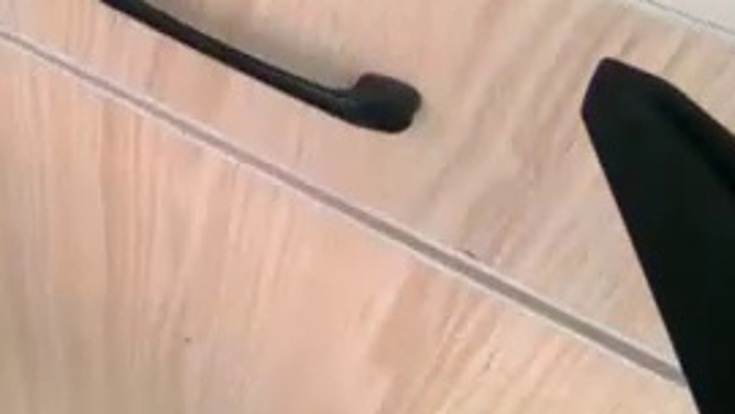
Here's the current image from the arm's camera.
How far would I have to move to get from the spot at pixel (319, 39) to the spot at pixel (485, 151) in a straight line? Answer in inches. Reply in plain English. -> The real-world distance between the spot at pixel (319, 39) and the spot at pixel (485, 151) is approximately 2.4 in.
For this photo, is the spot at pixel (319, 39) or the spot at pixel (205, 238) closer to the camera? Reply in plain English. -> Depth-wise, of the spot at pixel (319, 39) and the spot at pixel (205, 238), the nearer is the spot at pixel (319, 39).
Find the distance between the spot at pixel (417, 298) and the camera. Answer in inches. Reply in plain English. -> Relative to the camera, the spot at pixel (417, 298) sits at a depth of 14.0 in.
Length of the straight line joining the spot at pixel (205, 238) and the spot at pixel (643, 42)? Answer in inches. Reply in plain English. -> Measured in 3D, the distance from the spot at pixel (205, 238) to the spot at pixel (643, 42) is 8.4 in.
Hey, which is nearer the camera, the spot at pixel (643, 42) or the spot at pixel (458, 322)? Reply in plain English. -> Between the spot at pixel (643, 42) and the spot at pixel (458, 322), the one closer to the camera is the spot at pixel (643, 42).
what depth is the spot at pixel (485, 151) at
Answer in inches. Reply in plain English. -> The camera sees the spot at pixel (485, 151) at a depth of 11.0 in.
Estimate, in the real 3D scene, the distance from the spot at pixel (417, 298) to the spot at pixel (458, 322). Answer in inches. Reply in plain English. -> Taking depth into account, the spot at pixel (417, 298) and the spot at pixel (458, 322) are 0.7 in apart.
